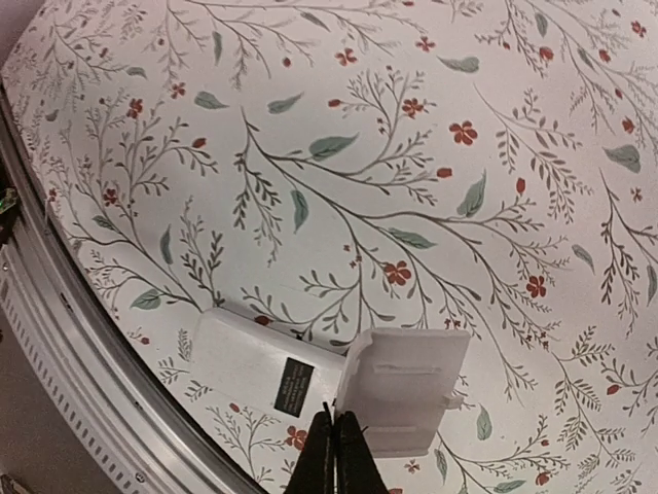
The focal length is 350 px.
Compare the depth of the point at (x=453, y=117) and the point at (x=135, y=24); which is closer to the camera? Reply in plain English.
Should be the point at (x=453, y=117).
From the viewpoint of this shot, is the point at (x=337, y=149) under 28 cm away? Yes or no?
yes
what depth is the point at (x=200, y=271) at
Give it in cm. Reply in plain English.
Estimated at 23.1 cm.
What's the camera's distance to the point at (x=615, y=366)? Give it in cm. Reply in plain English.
Maybe 17.4 cm.
